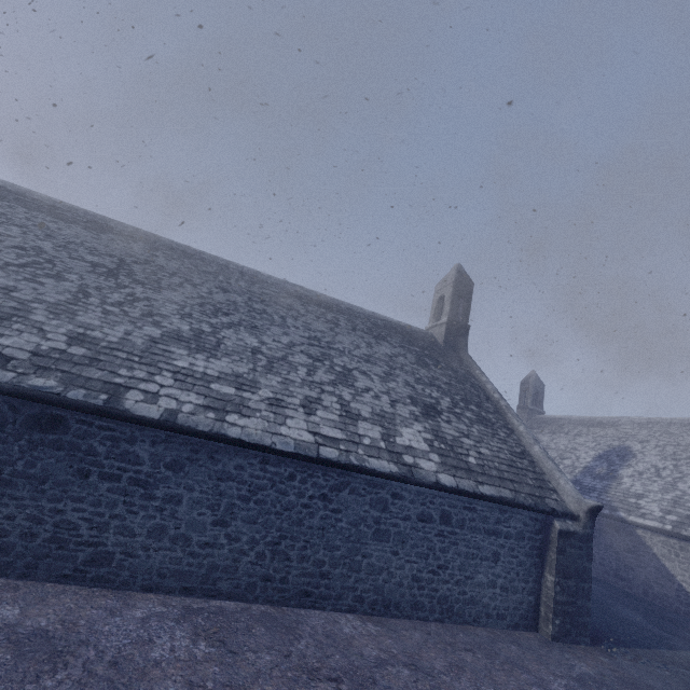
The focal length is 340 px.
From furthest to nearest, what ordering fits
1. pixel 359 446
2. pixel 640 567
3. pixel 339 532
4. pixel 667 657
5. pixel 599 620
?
pixel 640 567
pixel 599 620
pixel 667 657
pixel 359 446
pixel 339 532

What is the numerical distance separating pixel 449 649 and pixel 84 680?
6018 mm

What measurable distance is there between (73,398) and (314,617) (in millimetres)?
6034

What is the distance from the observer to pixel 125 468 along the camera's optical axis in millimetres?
6312

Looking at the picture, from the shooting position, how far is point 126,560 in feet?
19.9

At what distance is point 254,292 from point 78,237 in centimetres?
573

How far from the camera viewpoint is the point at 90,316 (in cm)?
804

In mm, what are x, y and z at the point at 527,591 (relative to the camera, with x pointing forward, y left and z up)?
(8547, -4527, -6103)

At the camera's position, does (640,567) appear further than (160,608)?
Yes

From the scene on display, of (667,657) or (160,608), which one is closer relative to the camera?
(160,608)

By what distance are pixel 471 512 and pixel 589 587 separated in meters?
3.72

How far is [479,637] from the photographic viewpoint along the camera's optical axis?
293 inches

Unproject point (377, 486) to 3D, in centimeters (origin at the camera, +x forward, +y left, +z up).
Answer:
(779, -74, -320)

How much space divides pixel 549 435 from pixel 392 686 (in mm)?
25120

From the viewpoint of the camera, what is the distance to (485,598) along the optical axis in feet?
26.7

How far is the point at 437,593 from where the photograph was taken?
307 inches

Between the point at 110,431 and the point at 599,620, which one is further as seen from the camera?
the point at 599,620

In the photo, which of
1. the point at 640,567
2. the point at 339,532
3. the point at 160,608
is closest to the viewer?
the point at 160,608

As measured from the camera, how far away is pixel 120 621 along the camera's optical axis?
17.0 ft

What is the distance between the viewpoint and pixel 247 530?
6.77 m

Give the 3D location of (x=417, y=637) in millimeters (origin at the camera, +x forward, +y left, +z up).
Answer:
(6812, -1437, -5780)

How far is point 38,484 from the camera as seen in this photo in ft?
19.3

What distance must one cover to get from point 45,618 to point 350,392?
23.0ft
